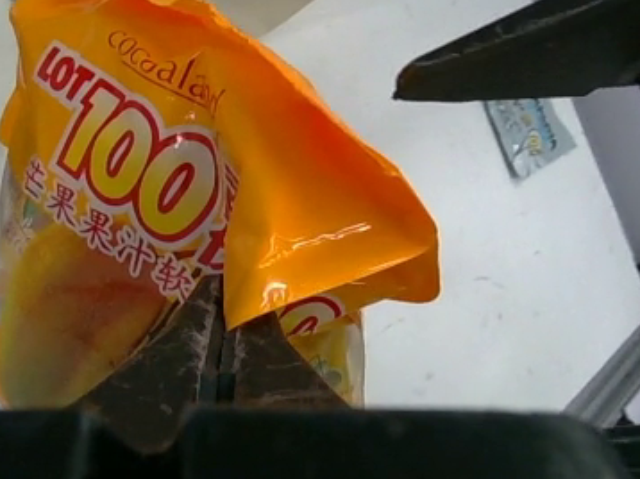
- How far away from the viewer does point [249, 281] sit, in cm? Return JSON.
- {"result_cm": 11.6}
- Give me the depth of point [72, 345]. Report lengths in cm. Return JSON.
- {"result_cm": 15.6}
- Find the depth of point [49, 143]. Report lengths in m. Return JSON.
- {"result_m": 0.149}
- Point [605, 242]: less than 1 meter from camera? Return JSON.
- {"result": true}
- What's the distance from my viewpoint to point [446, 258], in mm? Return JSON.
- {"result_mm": 562}
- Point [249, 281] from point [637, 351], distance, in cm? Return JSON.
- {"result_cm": 70.2}
